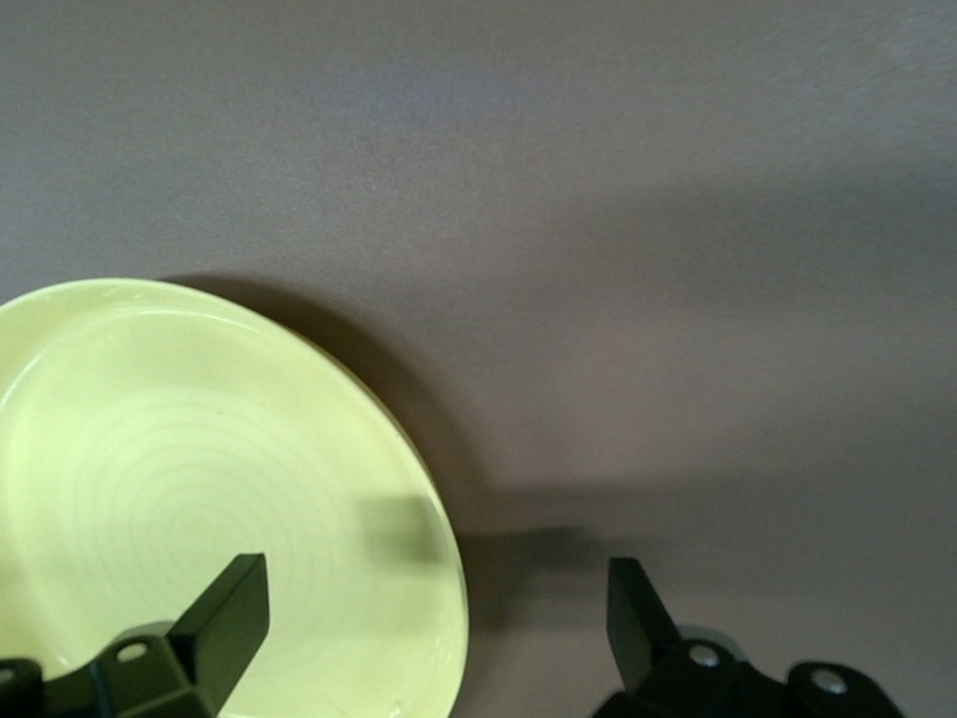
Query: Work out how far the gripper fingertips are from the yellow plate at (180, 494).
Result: Around 9.0cm
